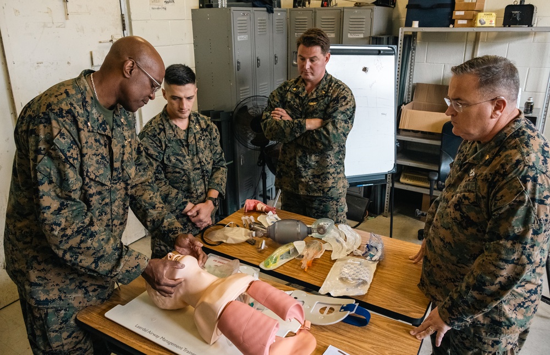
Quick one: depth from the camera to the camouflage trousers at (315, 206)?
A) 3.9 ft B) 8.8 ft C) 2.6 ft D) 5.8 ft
B) 8.8 ft
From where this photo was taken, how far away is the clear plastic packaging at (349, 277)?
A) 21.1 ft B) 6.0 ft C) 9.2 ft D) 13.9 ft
B) 6.0 ft
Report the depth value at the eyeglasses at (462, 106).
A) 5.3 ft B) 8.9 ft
A) 5.3 ft
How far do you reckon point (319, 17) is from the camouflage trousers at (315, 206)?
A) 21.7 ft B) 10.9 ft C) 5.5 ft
C) 5.5 ft
